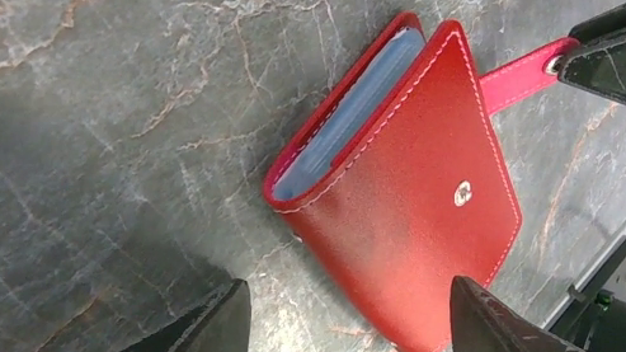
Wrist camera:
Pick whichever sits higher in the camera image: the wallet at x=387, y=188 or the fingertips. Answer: the wallet at x=387, y=188
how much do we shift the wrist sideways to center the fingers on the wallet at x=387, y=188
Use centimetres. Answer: 1.2 centimetres to the right
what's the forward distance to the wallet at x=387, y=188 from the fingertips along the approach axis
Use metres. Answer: 0.026 metres
